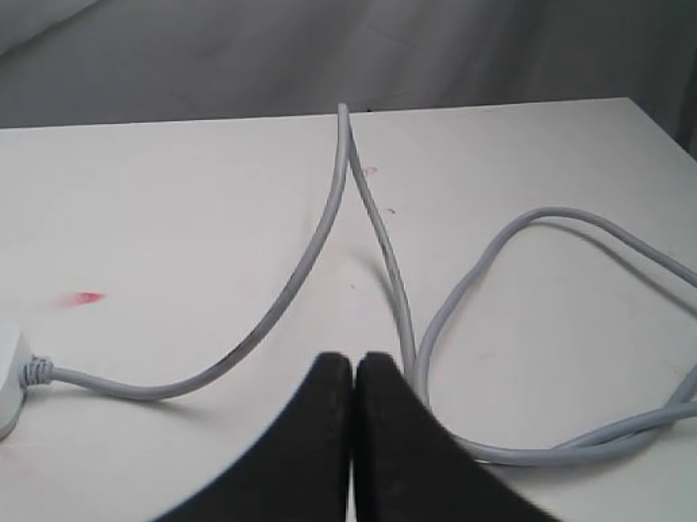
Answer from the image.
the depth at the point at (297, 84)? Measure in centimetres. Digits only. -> 96
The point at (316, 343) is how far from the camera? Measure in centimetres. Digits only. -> 40
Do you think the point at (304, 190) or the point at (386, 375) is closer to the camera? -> point at (386, 375)
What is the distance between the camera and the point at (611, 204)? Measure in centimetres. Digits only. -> 52
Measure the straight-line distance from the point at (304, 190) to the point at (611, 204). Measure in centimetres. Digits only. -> 24
